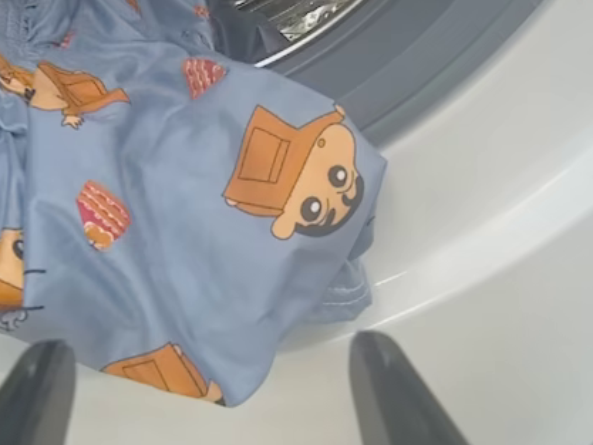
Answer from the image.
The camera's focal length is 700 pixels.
The range from the camera to the spot at (101, 444) is 31.5 centimeters.
The spot at (4, 57) lies at roughly 23.6 centimeters from the camera.
From the lens, the clothes @ (212, 350) is about 21.9 centimeters away.
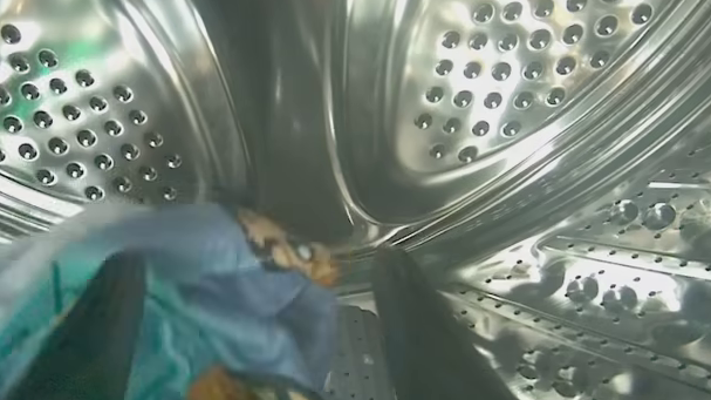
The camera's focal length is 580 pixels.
The range from the camera to the spot at (445, 180) is 26.7 centimeters.
The spot at (213, 67) lies at roughly 22.7 centimeters from the camera.
From the lens, the spot at (668, 29) is about 23.3 centimeters away.
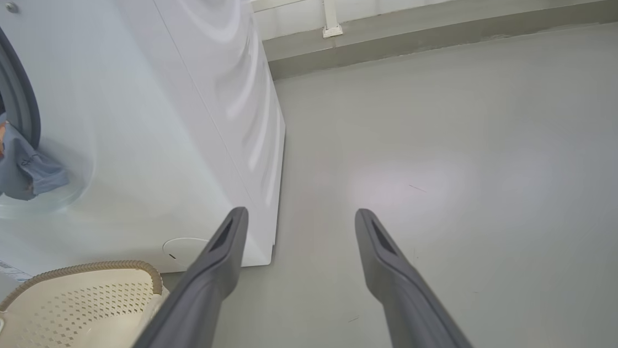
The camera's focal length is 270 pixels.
The range from the camera to the kerb @ (436, 34) is 78.8 centimeters.
The washing machine @ (160, 139) lies at roughly 24.1 centimeters from the camera.
From the lens, the spot at (86, 54) is about 18.4 centimeters away.
